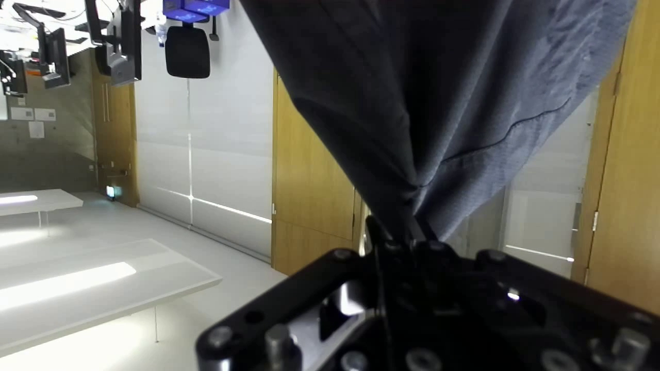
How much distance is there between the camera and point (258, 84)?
11.562 ft

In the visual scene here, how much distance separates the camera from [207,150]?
4.256 meters

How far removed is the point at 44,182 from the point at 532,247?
7.030m

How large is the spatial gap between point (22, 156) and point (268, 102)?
485.2 cm

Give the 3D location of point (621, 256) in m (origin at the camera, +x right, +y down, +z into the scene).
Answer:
(1.441, 0.349, 1.714)

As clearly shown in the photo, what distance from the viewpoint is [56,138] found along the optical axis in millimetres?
5939

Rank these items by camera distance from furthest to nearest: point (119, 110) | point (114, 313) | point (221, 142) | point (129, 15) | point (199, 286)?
point (119, 110) > point (221, 142) > point (199, 286) > point (114, 313) > point (129, 15)

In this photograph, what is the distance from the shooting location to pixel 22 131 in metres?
5.635

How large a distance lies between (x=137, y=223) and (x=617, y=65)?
5.276m

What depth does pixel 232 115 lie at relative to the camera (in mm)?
3856

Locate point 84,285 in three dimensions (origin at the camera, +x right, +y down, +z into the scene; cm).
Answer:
(-138.1, 58.1, 203.2)

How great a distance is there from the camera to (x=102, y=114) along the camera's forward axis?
20.069 feet

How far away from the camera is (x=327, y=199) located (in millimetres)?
2939

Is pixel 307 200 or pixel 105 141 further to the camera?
pixel 105 141

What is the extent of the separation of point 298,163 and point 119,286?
163.8cm

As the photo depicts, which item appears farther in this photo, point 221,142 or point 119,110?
point 119,110

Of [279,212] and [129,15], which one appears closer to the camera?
[129,15]

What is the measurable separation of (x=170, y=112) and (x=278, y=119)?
223.6 cm

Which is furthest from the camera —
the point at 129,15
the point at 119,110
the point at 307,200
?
the point at 119,110

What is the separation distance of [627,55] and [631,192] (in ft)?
2.112

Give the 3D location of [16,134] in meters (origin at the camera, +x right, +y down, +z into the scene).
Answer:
(-4.872, -0.804, 5.579)

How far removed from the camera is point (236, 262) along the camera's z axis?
3.673 meters

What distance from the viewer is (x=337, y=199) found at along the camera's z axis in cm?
287.3
